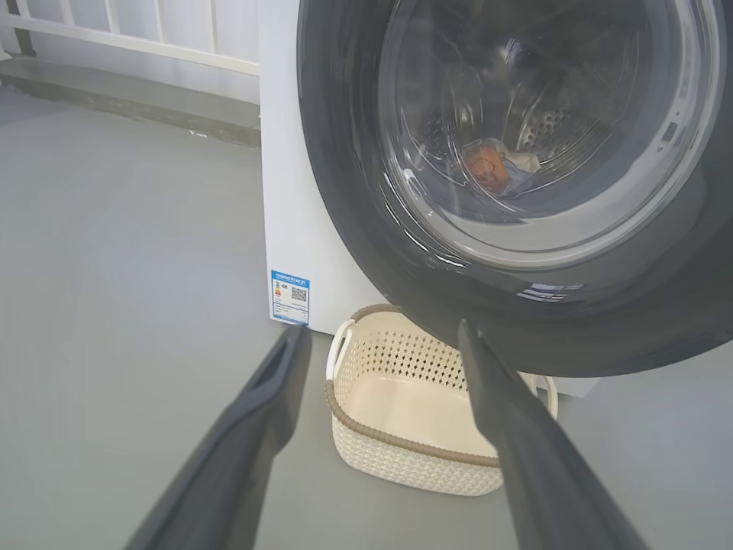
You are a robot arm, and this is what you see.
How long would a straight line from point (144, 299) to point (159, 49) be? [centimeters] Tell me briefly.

I'd say 89.2cm.

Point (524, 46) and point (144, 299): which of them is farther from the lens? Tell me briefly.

Point (144, 299) is deeper.

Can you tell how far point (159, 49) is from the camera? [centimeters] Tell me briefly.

I'd estimate 112.8cm.

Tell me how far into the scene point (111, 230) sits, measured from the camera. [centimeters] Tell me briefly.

It's about 78.8cm away.

